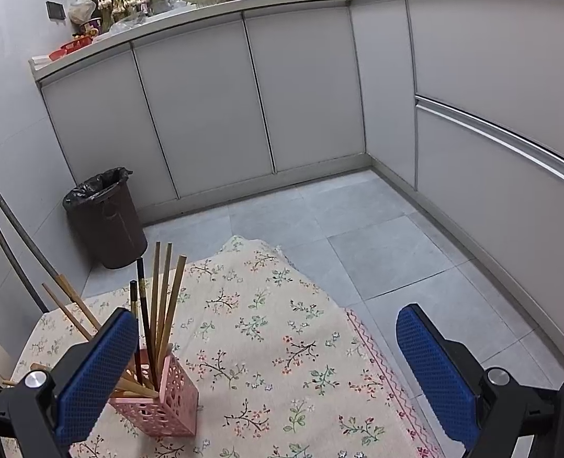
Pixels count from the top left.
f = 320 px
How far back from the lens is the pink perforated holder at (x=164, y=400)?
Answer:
27 centimeters
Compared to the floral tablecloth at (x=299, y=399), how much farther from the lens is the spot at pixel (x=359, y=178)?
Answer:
98 centimeters
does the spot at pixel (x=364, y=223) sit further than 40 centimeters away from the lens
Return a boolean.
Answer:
true
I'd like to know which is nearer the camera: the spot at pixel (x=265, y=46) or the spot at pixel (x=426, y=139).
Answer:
the spot at pixel (x=426, y=139)
